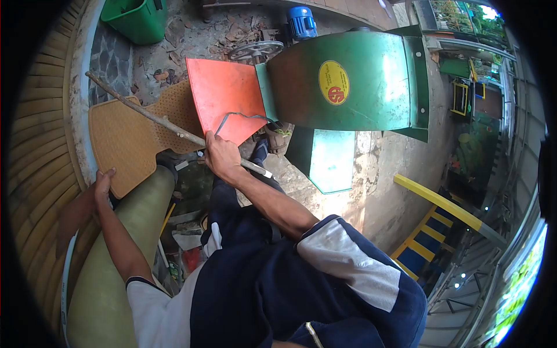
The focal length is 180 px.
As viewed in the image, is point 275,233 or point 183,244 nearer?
point 275,233

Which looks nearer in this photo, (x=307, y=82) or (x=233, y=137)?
(x=307, y=82)

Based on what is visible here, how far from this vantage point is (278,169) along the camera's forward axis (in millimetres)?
1535

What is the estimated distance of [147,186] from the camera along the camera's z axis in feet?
2.24

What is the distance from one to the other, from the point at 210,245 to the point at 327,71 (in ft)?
1.71

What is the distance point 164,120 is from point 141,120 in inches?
16.72

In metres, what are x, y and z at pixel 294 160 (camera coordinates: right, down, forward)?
(0.046, -0.064, 0.618)

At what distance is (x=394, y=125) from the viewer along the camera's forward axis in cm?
30.1

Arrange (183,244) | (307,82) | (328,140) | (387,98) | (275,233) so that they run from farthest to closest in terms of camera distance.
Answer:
(183,244) → (328,140) → (275,233) → (307,82) → (387,98)

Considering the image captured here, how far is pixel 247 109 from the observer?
1.667 ft

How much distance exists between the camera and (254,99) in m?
0.51

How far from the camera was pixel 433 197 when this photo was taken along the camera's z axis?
1.78 meters

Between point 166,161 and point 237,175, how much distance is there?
40.49 inches

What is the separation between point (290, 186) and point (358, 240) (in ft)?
4.50

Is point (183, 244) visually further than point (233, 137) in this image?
Yes

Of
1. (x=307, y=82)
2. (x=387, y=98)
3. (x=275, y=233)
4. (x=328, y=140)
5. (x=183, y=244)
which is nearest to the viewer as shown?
(x=387, y=98)

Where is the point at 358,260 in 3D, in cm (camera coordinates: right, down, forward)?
(10.6, 11.3, 21.2)

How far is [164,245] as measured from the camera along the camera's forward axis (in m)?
1.11

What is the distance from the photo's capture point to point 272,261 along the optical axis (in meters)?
0.30

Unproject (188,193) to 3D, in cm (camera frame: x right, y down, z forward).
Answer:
(-74.1, 12.1, 129.1)

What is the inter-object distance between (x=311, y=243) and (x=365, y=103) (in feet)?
0.96

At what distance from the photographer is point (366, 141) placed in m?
1.86

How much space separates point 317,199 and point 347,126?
1.64 meters
